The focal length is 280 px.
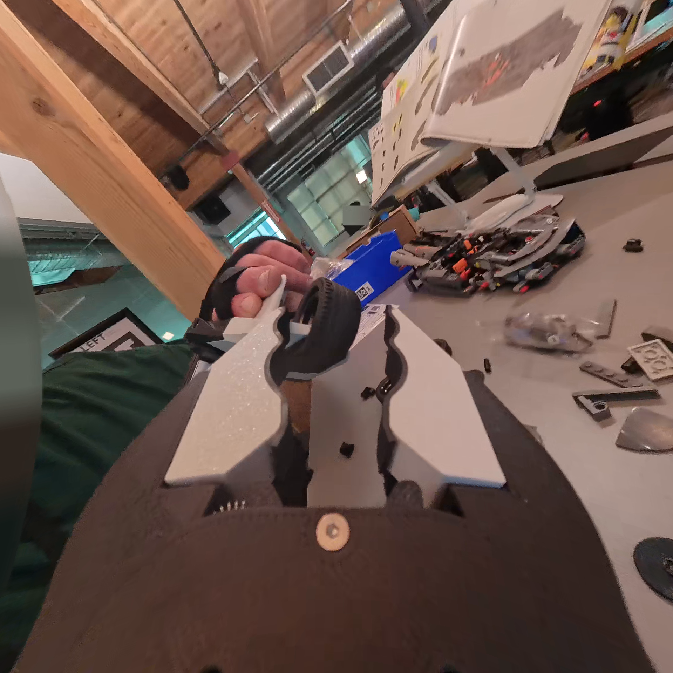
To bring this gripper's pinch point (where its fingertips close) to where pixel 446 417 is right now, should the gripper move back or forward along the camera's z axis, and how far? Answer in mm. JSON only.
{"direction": "back", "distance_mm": 77}

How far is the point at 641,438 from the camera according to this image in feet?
0.505

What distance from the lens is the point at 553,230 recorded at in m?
0.329

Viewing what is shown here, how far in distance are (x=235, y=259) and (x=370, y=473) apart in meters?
0.225

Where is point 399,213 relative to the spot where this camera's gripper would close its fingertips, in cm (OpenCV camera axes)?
(24.9, -47.1, 96.0)

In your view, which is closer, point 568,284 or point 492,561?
point 492,561

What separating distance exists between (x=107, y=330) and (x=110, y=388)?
29.10 inches

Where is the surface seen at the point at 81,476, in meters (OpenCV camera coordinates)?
(-0.241, 0.133, 0.267)

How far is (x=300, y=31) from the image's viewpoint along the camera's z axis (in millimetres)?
4038

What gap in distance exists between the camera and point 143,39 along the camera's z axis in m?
2.700

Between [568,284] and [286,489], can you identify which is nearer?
[568,284]

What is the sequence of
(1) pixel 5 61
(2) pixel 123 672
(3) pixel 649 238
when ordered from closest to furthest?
(2) pixel 123 672
(3) pixel 649 238
(1) pixel 5 61

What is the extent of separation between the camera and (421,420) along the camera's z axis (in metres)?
0.075

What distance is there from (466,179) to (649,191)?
15.124ft

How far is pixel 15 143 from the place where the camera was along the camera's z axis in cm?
71.5

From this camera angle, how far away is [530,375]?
0.778 ft

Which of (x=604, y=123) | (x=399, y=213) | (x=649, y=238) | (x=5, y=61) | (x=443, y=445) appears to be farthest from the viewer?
(x=604, y=123)

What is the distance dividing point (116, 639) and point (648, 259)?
395 millimetres

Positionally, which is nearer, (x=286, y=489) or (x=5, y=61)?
(x=286, y=489)

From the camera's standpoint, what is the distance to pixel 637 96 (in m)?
1.927

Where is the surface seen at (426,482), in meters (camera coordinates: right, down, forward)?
(0.021, 0.034, 0.065)

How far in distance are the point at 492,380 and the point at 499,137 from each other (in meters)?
0.360

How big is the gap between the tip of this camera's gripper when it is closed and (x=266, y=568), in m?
0.120

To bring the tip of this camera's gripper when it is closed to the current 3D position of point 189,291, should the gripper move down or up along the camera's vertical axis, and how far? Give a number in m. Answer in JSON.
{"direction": "up", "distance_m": 0.120}

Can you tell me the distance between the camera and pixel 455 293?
1.400ft

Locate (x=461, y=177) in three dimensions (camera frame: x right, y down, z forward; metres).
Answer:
(1.818, -2.307, 4.097)

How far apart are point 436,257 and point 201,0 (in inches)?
164.01
